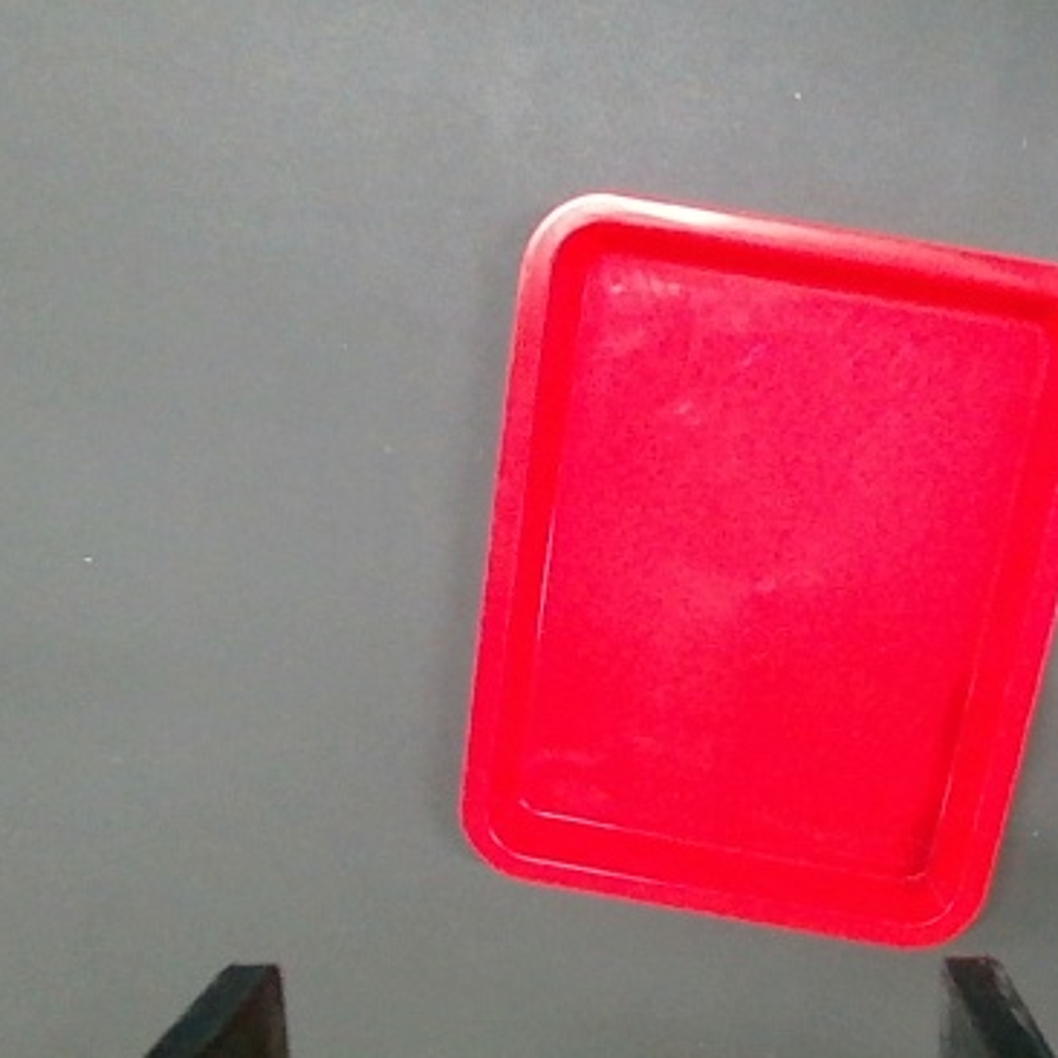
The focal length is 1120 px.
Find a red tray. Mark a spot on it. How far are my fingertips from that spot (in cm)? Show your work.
Where the fingertips would meet: at (618, 1034), depth ≈ 16.4 cm
Red tray: at (781, 568), depth ≈ 54.8 cm
Forward = object depth − fingertip depth = 54.8 − 16.4 = 38.4 cm
Right of the fingertips ≈ 5.6 cm
Down from the fingertips ≈ -8.3 cm
Straight-line distance = √(forward² + right² + down²) = √(38.4² + 5.6² + (-8.3)²) = 39.7 cm
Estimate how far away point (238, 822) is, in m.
0.605
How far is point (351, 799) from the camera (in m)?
0.596
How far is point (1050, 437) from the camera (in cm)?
51.0
